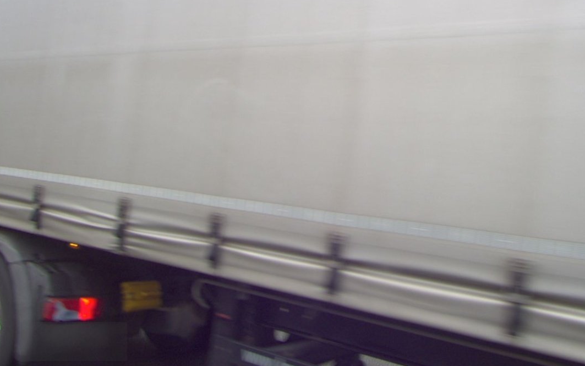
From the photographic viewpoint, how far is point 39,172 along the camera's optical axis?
343 cm

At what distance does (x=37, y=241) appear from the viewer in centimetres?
360

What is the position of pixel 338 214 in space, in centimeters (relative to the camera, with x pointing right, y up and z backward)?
(18, -12, -214)

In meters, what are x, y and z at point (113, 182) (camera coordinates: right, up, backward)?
(-0.94, 0.00, -2.92)

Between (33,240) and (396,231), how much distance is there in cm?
261

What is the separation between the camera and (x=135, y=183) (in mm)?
2811

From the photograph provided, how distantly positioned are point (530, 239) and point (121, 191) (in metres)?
1.99

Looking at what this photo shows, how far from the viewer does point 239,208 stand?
7.89 feet

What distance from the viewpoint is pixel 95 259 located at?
3557 mm

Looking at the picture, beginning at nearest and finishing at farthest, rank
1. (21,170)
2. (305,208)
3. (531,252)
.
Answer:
(531,252), (305,208), (21,170)

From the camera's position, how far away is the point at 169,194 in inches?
106

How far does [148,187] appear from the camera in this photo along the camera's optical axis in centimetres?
276

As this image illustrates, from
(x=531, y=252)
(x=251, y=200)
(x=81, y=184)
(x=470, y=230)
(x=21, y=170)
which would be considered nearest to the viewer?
(x=531, y=252)

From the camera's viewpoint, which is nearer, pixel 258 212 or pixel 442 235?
pixel 442 235

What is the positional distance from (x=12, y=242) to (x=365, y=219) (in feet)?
13.3

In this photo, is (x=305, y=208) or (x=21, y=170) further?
(x=21, y=170)

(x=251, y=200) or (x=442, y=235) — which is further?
(x=251, y=200)

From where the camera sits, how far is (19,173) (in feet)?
11.5

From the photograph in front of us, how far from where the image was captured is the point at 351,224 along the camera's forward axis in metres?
2.09

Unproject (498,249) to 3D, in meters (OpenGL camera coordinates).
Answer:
(0.71, -0.22, -1.83)

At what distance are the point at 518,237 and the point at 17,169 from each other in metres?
3.06

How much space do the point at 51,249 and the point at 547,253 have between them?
2.98 m

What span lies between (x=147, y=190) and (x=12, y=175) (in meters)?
1.33
